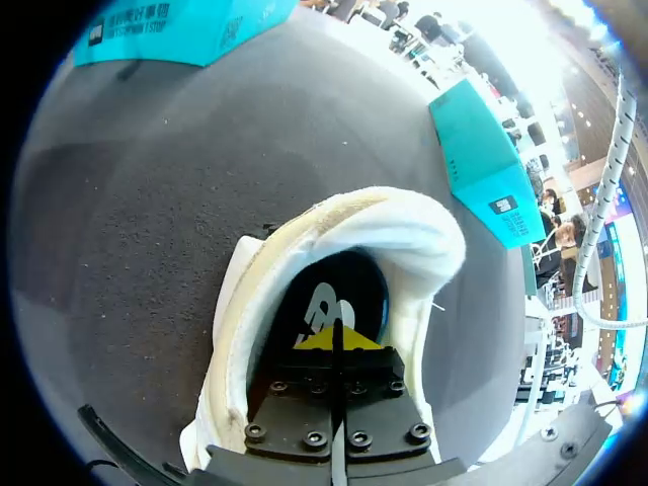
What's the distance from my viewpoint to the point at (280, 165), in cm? I'd estimate 16.6 centimeters.
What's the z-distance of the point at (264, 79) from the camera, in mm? Maybe 178 millimeters.
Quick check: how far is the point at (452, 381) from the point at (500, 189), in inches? It's about 12.4 inches.
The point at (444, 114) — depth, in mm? Close to 363 millimeters.
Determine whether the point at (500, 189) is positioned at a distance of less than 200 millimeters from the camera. no
